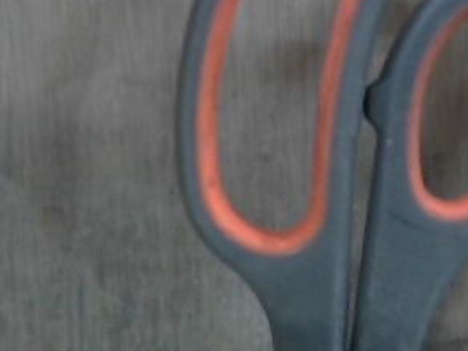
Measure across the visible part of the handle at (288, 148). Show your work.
Actual size ≈ 3.3 cm
Opposite edges: (178, 134), (355, 157)
Apparent size = √((355 − 178)² + (157 − 134)²) = 178 px
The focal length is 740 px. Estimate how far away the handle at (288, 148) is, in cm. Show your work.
Depth = focal length × actual size ÷ apparent size = 740 × 3.3 ÷ 178 = 13.7 cm
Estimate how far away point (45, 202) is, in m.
0.173
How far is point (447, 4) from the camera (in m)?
0.132
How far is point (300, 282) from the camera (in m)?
0.135
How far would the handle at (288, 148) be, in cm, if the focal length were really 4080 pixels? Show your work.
Depth = focal length × actual size ÷ apparent size = 4080 × 3.3 ÷ 178 = 75.6 cm
